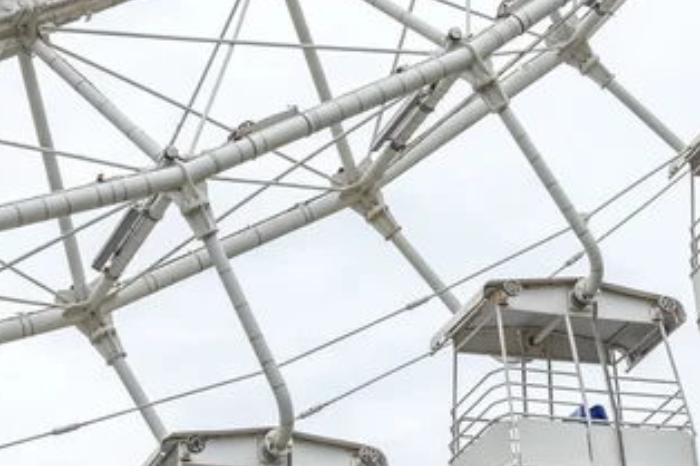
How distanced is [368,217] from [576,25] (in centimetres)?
280

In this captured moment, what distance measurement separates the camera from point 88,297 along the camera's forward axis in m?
23.7

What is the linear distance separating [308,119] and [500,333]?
2.54 meters

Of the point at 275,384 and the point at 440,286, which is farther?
the point at 440,286

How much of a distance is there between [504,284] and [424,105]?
173cm

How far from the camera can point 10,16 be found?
2202 cm

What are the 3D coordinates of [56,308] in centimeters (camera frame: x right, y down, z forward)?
(-274, 71, 2383)

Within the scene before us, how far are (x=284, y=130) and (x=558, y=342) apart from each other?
3.79 metres

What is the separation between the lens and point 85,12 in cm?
2239

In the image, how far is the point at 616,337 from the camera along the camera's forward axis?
23.5 m

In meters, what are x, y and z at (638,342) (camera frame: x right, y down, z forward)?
(2.68, 1.01, 23.61)

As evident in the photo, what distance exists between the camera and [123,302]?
23804mm

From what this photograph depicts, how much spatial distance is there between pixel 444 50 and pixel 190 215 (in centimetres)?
275

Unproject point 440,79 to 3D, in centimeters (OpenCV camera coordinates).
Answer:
(77, -131, 2177)

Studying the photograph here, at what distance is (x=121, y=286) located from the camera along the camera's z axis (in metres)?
23.8

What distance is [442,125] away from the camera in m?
24.5

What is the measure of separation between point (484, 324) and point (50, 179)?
13.3 feet

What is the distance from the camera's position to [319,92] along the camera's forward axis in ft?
76.2

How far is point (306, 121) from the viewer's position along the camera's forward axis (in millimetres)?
21215
